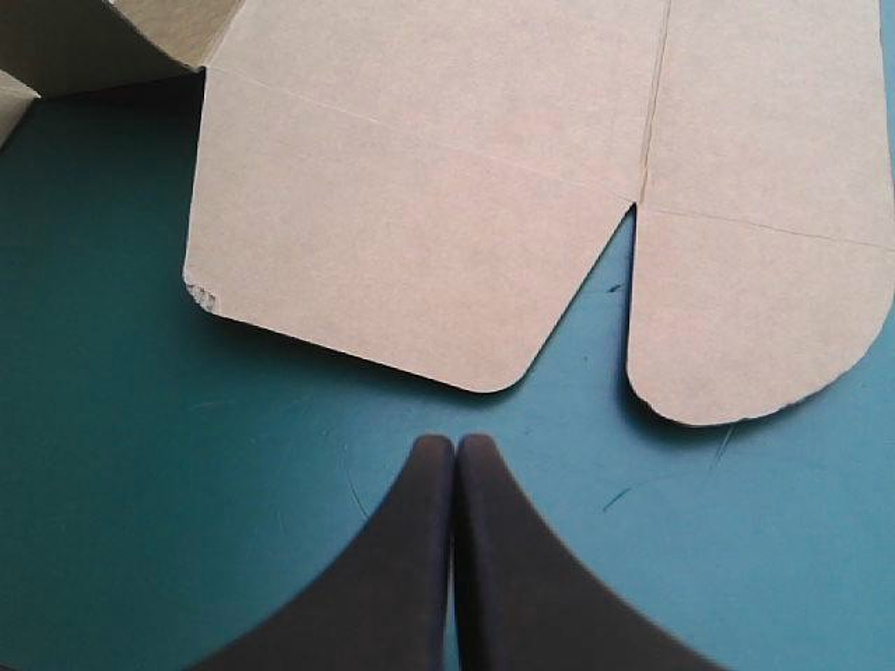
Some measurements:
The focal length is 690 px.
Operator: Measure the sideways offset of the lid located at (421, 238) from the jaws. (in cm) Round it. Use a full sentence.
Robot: Lining my fingers up with the lid located at (421, 238) takes a sideways move of 1 cm to the left.
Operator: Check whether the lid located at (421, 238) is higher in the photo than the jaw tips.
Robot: Yes.
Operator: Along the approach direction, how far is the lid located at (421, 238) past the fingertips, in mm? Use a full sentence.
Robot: The forward offset of the lid located at (421, 238) from the gripper's fingertips along the approach axis is 161 mm.
